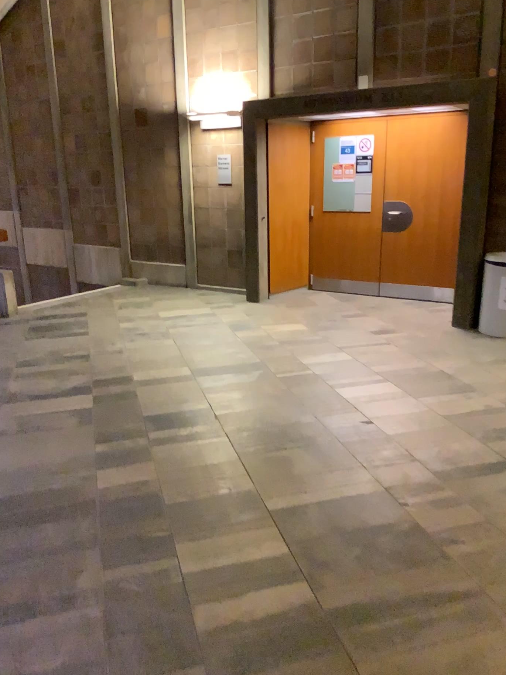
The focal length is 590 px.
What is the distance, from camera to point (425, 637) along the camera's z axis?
196cm

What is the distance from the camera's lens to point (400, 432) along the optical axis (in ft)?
11.4

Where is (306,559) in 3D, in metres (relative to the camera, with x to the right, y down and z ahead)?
(0.21, 0.89, 2.36)

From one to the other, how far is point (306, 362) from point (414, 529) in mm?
2278

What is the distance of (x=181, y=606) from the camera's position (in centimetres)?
211

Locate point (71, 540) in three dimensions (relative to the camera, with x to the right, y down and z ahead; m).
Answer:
(-0.77, 0.86, 2.50)

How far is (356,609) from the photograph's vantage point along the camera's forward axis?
6.84 ft

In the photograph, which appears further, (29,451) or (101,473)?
(29,451)

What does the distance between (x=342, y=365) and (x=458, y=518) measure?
2.15 metres

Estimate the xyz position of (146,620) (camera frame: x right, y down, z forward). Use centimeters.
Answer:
(-37, 98, 205)

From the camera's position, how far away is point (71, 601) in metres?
2.14

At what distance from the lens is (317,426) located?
140 inches

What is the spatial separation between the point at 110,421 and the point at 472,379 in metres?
2.61

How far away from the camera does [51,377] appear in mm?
4505

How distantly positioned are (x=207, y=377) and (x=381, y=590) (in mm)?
2450

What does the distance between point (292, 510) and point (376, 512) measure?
0.38 metres

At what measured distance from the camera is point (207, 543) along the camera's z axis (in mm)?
2466

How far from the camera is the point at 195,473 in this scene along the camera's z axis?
3.02 metres

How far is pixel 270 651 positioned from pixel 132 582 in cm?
62
